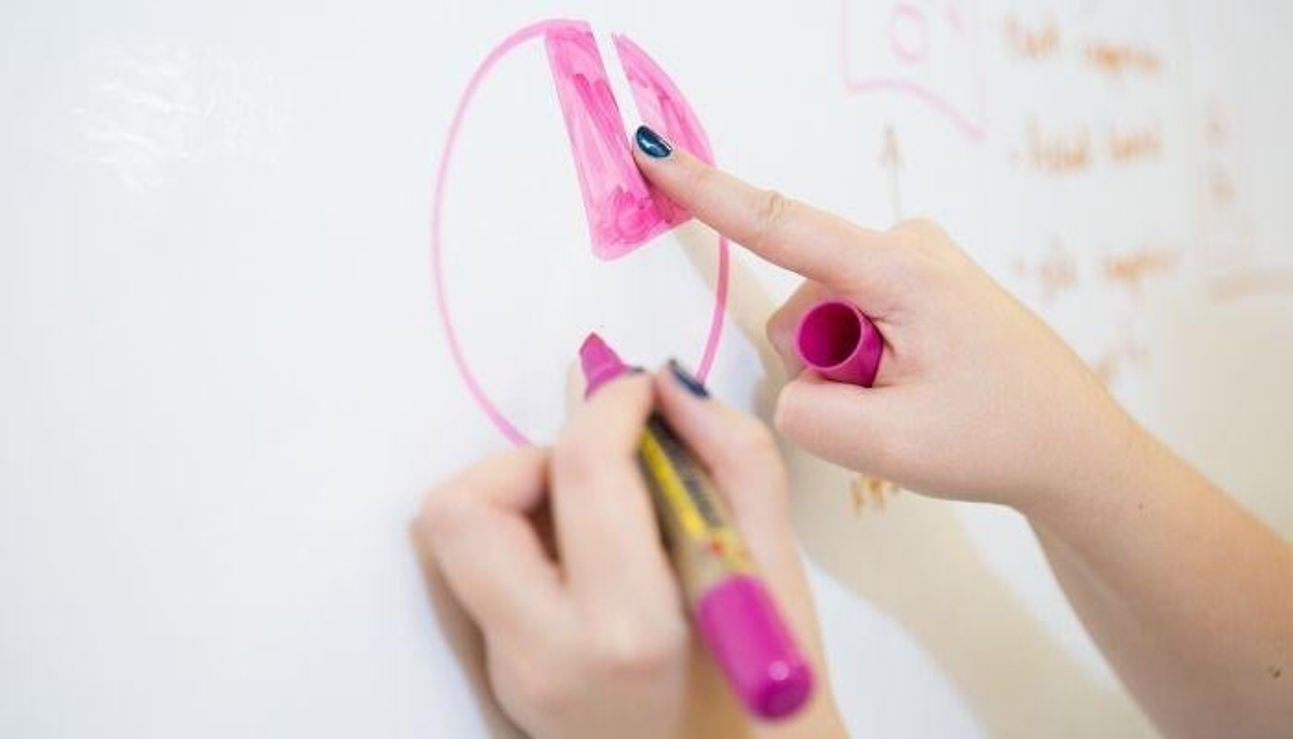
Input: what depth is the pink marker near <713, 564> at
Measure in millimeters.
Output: Roughly 292 mm from the viewpoint.
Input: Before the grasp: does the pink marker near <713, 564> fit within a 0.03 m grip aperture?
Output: Yes.
